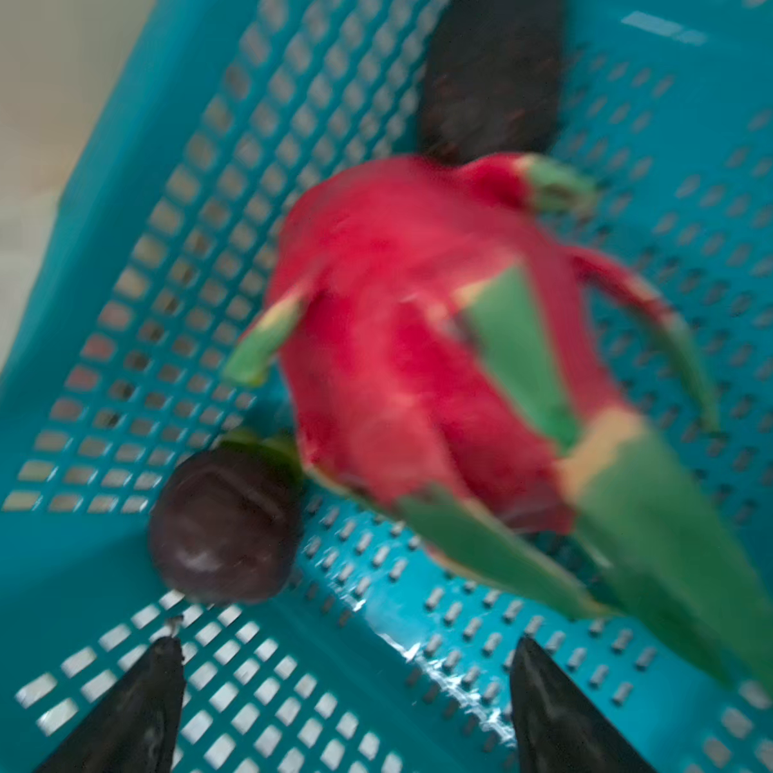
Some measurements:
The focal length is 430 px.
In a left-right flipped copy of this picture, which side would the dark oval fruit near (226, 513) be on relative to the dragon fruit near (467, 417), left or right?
right
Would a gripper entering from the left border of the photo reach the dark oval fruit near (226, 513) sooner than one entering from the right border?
yes
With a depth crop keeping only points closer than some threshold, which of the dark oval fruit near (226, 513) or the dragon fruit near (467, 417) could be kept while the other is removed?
the dragon fruit
